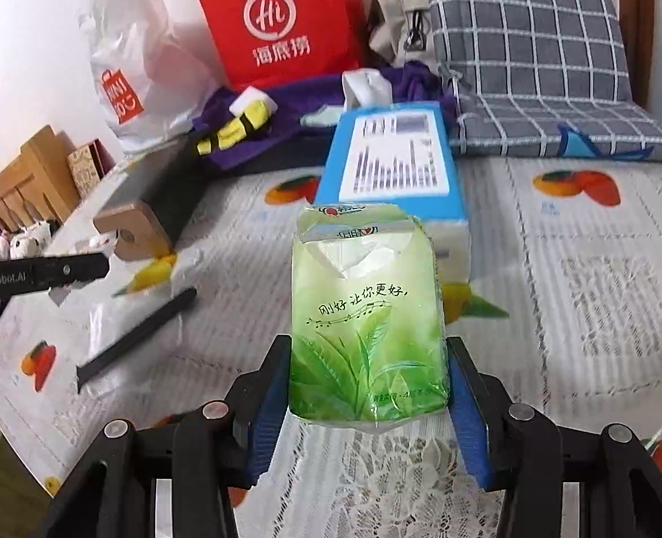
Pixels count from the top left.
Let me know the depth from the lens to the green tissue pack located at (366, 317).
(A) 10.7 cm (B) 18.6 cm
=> A
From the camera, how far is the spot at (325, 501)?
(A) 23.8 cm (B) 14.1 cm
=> B
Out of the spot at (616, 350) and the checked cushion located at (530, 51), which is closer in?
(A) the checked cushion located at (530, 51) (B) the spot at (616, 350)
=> B
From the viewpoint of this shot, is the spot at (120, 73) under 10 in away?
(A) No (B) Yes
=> A
